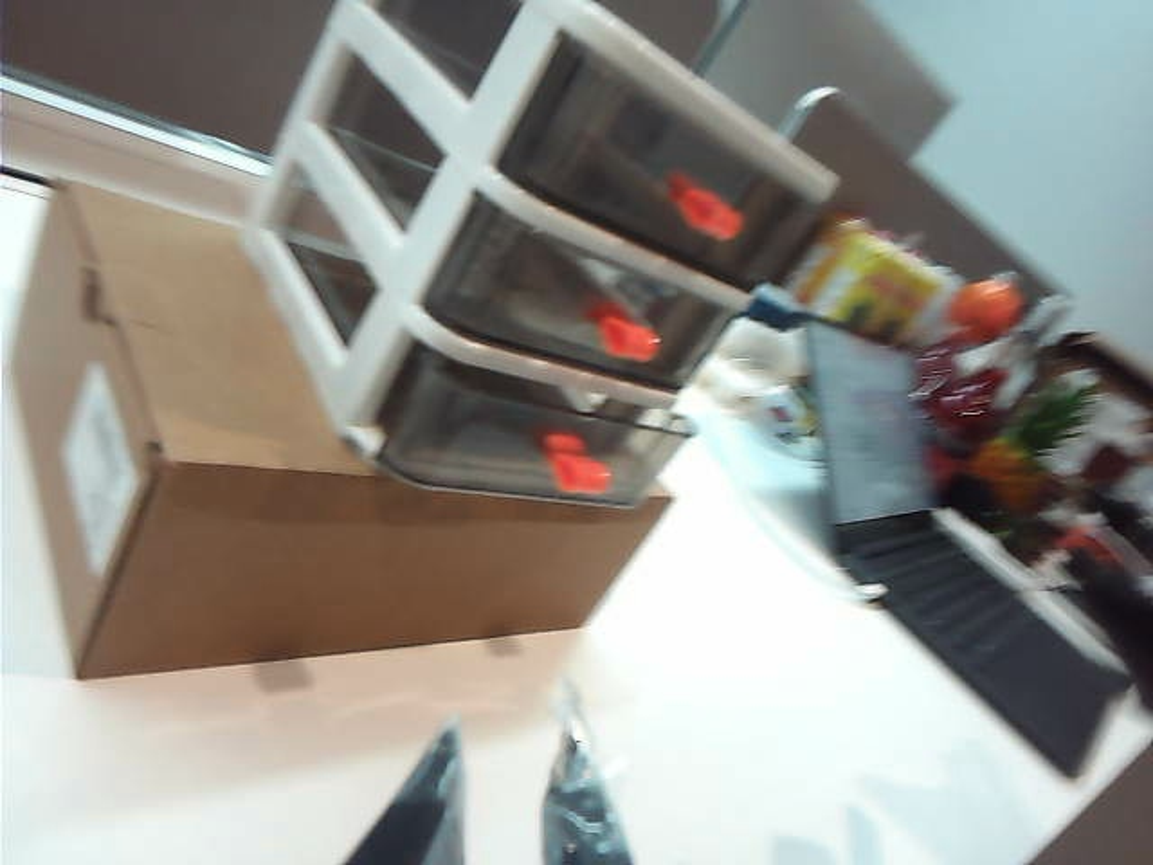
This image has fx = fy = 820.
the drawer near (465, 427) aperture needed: 43 millimeters.
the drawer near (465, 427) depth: 284 millimeters.
